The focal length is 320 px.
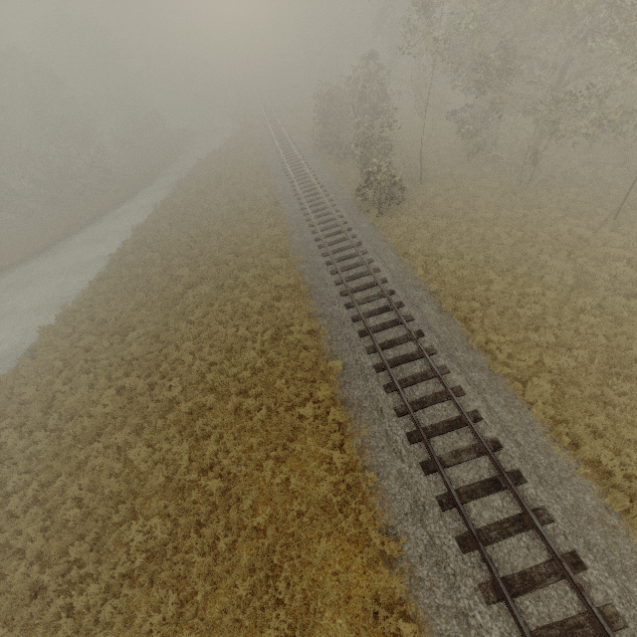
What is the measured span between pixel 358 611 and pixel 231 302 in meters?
14.8

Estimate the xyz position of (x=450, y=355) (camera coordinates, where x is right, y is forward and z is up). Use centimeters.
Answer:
(511, 1234, -145)

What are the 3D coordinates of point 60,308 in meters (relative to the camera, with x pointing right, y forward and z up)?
(-17.63, 21.73, 0.71)

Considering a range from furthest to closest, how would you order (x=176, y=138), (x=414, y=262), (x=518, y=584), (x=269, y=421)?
(x=176, y=138) > (x=414, y=262) > (x=269, y=421) > (x=518, y=584)

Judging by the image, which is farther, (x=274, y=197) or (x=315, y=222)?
(x=274, y=197)

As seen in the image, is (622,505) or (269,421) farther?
(269,421)

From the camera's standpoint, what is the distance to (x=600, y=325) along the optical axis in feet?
40.8

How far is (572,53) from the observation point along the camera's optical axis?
15.9 metres

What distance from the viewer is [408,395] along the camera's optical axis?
11453mm

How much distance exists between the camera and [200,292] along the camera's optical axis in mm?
19859

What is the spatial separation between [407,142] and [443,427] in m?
29.0

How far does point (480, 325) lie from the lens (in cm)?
1367

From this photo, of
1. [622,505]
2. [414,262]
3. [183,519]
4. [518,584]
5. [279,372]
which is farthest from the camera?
[414,262]

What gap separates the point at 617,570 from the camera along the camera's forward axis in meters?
7.39

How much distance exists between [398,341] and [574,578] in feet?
26.7

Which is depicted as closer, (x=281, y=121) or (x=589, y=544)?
(x=589, y=544)

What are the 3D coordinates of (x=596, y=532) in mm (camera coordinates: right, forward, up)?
(6923, 7926, -5338)

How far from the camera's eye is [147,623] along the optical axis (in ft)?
27.9

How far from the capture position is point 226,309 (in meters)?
18.0

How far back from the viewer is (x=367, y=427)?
11.1 meters

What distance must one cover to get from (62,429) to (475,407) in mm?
17601
